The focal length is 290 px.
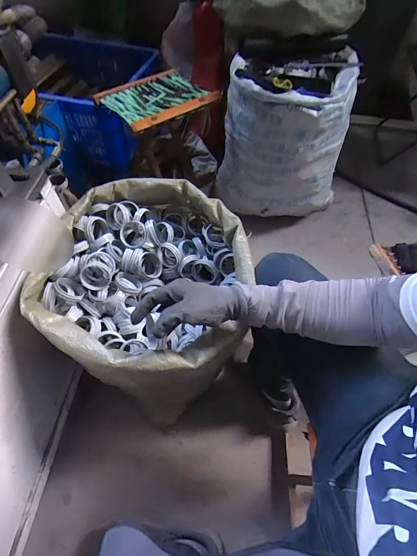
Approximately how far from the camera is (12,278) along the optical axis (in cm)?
51.8

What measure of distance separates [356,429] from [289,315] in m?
0.20

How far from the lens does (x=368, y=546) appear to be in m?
0.31

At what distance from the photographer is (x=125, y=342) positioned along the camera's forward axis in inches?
22.28

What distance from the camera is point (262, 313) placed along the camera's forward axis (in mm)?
438

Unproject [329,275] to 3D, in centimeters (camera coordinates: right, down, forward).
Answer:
(45.9, -1.0, 111.3)

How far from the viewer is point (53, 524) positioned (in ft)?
2.30

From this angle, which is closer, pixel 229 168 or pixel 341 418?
pixel 341 418

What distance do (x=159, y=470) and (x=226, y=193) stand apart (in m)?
0.92

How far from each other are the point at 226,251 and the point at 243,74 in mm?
544

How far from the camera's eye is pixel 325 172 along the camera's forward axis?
1001mm

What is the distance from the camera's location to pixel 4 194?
0.52m

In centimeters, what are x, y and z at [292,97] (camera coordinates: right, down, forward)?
(22.1, -47.8, 77.9)

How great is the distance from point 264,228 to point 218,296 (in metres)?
0.80

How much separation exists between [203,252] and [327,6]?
77.9 cm

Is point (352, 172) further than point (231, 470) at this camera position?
Yes

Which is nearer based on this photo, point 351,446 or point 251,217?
point 351,446

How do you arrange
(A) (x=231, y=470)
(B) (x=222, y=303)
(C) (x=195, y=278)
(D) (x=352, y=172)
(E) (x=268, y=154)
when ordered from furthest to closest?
1. (D) (x=352, y=172)
2. (E) (x=268, y=154)
3. (A) (x=231, y=470)
4. (C) (x=195, y=278)
5. (B) (x=222, y=303)

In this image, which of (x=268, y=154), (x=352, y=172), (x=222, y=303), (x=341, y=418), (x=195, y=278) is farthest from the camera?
(x=352, y=172)

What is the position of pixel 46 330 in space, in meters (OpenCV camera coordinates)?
(-0.261, 0.084, 0.475)

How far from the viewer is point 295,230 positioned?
1.16m

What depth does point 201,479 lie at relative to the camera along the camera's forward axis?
0.77m

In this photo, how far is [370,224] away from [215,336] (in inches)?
38.87
